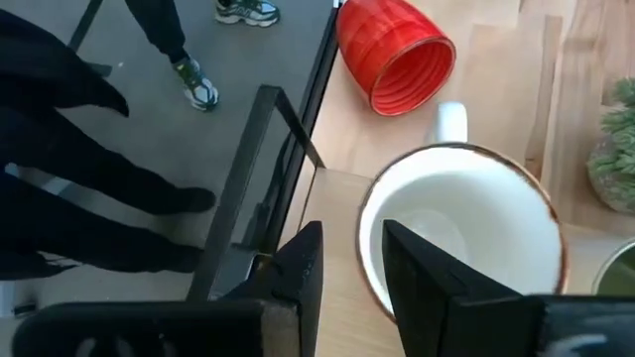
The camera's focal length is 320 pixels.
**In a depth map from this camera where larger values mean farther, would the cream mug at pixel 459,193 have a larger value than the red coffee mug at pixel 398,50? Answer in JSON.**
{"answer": "no"}

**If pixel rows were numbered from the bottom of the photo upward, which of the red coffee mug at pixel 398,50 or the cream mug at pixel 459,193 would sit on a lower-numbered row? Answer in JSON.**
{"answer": "the cream mug"}

